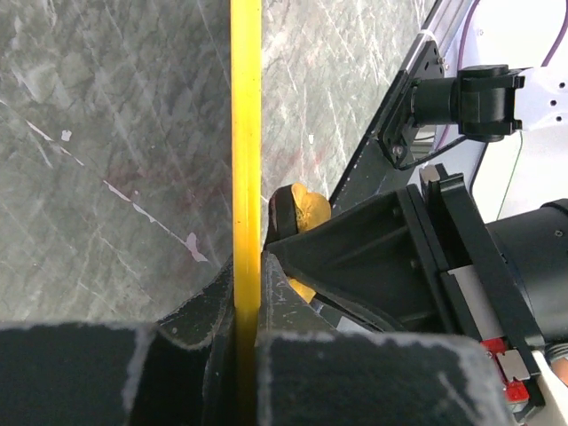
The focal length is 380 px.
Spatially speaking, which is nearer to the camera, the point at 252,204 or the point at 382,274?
the point at 252,204

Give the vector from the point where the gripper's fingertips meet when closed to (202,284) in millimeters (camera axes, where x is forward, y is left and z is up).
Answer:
(189, 62, -45)

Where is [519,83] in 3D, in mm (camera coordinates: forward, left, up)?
(427, -260, 143)

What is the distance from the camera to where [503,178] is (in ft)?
3.069

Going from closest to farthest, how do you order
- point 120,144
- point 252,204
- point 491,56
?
point 252,204 < point 120,144 < point 491,56

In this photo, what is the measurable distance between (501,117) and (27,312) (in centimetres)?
49.8

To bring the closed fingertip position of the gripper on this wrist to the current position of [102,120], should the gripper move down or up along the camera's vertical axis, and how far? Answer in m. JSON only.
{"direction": "up", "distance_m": 0.082}

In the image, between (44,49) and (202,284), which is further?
(202,284)

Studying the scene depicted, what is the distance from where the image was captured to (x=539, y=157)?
44.53 inches

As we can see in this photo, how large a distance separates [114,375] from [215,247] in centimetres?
31.5

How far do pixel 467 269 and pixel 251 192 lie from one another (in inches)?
3.90

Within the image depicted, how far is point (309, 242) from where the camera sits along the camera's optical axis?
0.203 meters

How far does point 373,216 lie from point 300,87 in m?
0.240

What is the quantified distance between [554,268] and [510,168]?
3.148ft

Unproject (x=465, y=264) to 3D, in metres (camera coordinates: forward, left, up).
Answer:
(0.157, -0.074, -0.021)

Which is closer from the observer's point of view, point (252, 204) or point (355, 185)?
point (252, 204)

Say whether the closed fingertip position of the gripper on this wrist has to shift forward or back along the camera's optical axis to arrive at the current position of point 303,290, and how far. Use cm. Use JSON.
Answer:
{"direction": "forward", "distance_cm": 5.4}

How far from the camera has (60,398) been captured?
3.0 cm

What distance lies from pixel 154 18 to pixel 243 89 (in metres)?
0.232

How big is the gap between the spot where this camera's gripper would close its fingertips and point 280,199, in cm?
7.8

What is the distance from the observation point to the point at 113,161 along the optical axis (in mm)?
266

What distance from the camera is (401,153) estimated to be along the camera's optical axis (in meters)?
0.544

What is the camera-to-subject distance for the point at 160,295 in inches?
12.12

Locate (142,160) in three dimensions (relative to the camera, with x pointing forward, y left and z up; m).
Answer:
(0.282, 0.105, 0.039)

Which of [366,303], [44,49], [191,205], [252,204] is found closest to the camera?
[252,204]

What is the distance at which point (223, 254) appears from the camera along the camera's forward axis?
35.0 cm

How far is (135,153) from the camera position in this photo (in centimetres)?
27.7
